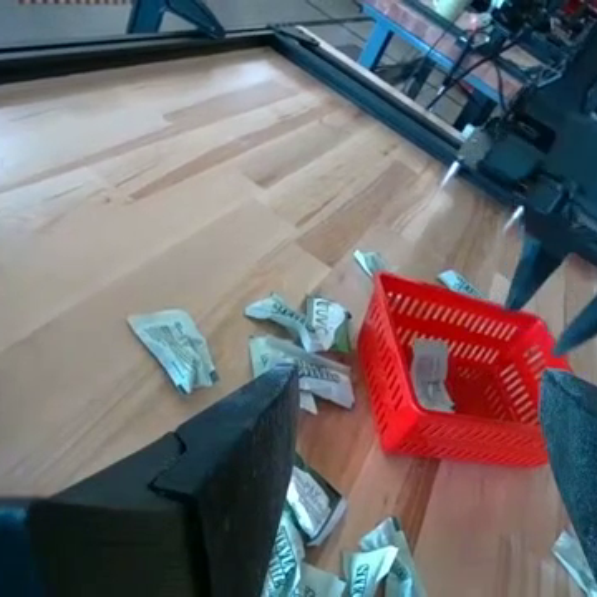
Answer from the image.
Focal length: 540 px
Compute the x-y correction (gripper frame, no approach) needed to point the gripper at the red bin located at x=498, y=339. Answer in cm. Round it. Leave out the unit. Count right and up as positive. [8, -11]
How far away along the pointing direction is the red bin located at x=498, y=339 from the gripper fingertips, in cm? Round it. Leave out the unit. 27
